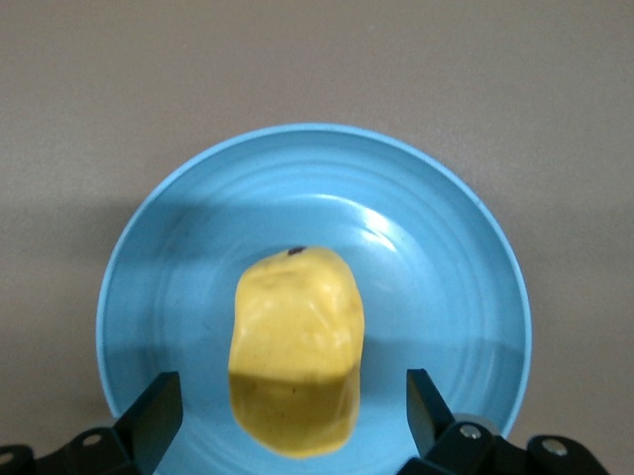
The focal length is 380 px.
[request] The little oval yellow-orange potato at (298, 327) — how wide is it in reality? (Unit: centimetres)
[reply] approximately 5.2 cm
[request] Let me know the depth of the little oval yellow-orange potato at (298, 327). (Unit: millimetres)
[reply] approximately 146 mm
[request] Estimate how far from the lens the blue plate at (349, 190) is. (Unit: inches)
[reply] approximately 7.1 in
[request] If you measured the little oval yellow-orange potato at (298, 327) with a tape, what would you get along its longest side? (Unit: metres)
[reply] approximately 0.086 m
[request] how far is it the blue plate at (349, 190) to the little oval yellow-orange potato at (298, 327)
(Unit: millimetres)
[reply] approximately 70 mm
